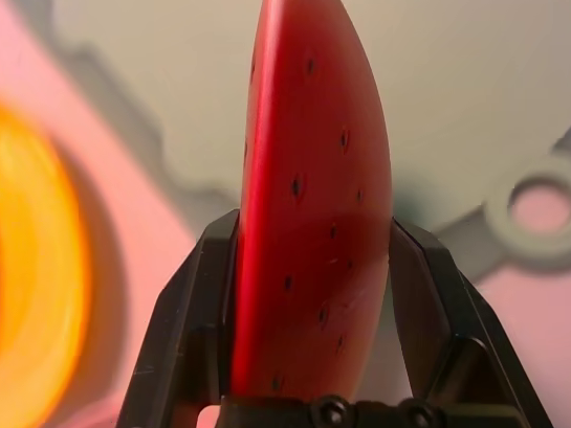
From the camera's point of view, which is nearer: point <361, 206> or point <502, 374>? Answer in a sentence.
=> Point <502, 374> sits closer.
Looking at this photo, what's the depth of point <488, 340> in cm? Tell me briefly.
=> Approximately 8.3 centimeters.
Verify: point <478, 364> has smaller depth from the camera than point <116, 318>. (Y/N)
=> Y.
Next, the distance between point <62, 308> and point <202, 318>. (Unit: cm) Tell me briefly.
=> Close to 18.6 centimeters.
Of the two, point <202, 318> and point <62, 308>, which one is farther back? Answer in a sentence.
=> Point <62, 308> lies farther out.
